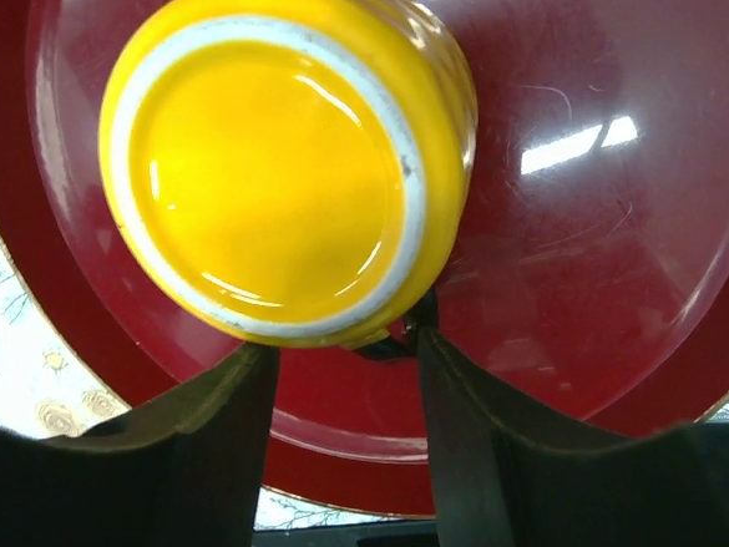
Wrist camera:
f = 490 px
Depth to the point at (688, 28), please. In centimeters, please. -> about 14.5 cm
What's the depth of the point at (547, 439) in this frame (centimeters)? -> about 6.8 cm
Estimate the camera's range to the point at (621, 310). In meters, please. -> about 0.189 m
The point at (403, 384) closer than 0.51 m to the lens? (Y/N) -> Y
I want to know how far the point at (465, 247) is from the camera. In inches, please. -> about 7.5 in
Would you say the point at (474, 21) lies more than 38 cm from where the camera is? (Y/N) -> N
